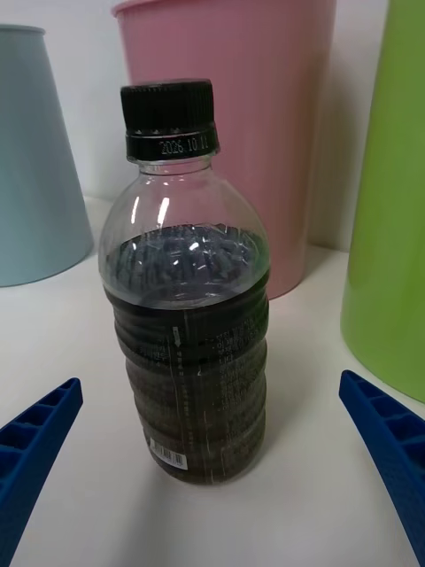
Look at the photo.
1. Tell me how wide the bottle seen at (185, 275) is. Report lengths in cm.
6.1 cm
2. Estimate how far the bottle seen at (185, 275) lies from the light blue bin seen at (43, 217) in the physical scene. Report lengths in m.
0.291 m
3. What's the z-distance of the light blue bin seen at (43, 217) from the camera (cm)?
35.0 cm
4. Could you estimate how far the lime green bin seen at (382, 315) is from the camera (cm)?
21.2 cm
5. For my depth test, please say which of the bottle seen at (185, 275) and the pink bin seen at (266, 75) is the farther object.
the pink bin
